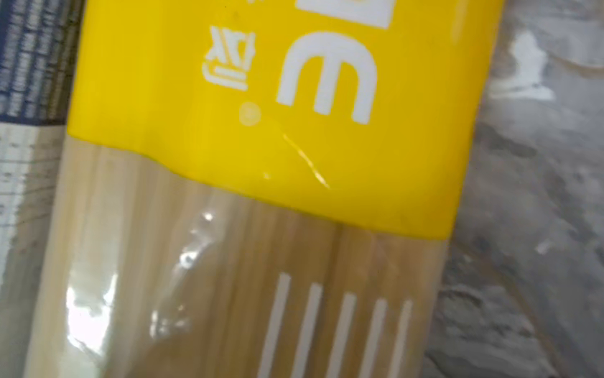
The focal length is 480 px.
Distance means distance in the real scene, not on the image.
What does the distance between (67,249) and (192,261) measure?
0.084ft

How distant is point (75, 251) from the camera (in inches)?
3.59

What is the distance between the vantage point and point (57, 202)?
0.094m

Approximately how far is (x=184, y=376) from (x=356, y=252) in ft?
0.117

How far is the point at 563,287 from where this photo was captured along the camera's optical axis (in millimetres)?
97

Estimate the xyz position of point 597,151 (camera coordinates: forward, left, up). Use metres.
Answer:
(0.092, -0.058, 0.007)

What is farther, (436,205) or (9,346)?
(9,346)

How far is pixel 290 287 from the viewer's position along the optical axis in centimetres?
8.2

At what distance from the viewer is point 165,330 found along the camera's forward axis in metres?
0.087

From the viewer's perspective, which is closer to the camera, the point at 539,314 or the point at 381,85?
the point at 381,85

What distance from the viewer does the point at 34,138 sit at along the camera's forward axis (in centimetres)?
9.6

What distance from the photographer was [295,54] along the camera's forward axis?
0.253 ft

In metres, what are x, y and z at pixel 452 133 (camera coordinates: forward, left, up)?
(0.080, -0.025, 0.009)

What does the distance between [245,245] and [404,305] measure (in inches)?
1.12

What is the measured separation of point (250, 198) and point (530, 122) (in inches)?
2.29

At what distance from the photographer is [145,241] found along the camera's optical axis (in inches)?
3.42

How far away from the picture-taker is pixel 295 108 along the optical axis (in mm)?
78

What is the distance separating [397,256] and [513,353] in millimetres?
40

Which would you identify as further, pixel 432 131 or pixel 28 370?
pixel 28 370

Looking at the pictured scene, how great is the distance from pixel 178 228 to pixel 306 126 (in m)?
0.027

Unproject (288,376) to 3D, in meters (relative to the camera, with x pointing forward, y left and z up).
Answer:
(0.084, 0.002, -0.029)
